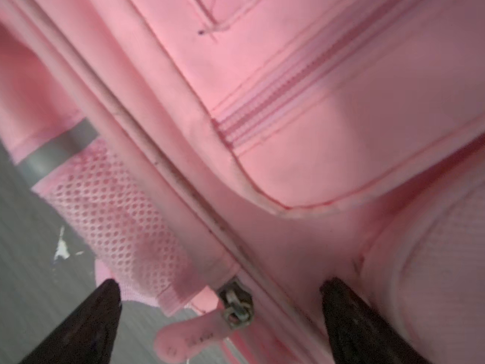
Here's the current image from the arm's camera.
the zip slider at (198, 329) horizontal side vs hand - Left.
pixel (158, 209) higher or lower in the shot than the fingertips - Higher.
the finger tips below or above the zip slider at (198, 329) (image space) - Above.
